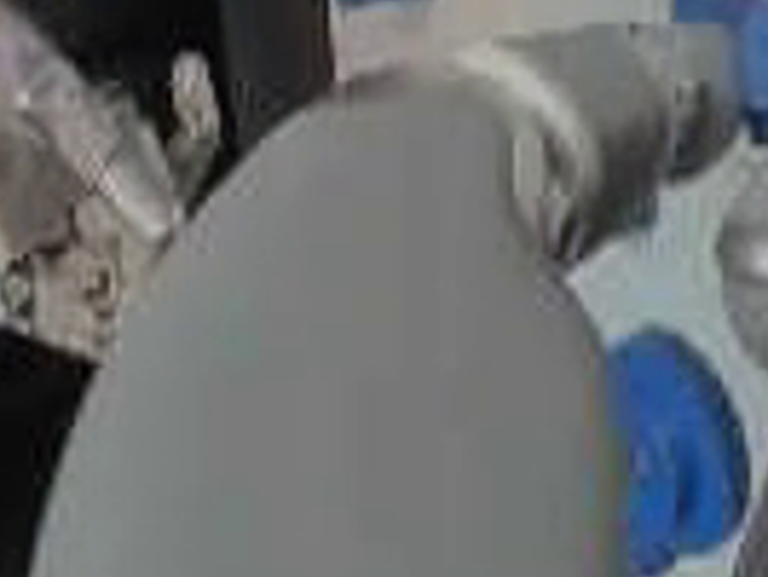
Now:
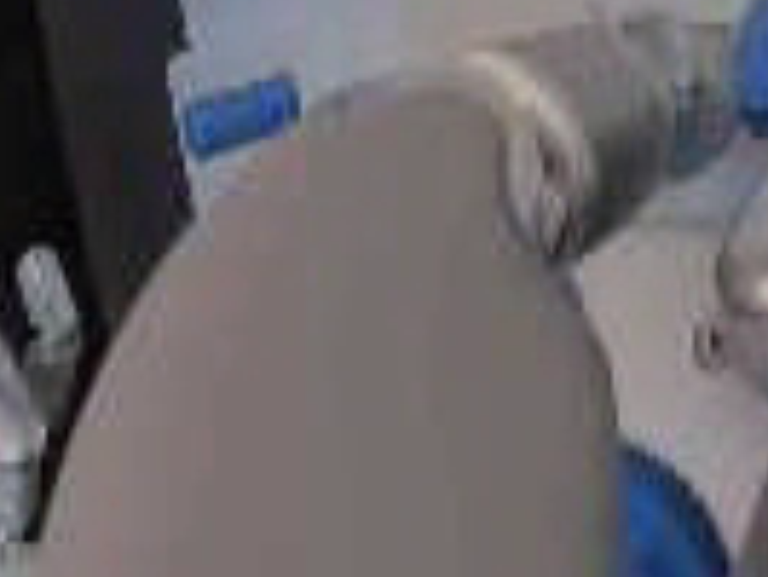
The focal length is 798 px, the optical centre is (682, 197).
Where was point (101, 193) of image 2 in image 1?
[246, 23]
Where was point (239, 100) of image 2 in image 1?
out of view
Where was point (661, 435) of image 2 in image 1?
[713, 339]
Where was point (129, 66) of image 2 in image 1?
out of view
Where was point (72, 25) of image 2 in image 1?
out of view
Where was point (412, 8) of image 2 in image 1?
out of view
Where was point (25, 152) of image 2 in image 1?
out of view
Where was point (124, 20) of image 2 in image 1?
out of view
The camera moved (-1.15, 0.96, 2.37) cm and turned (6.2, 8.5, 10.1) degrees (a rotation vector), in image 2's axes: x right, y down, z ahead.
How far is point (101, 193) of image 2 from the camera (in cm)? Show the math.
Same point in image 1: (246, 23)
Lens distortion: too large to triangulate
Estimated depth ≈ 48.8 cm
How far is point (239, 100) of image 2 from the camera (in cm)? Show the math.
Same point in image 1: out of view, so can't triangulate
Estimated depth ≈ 22.8 cm
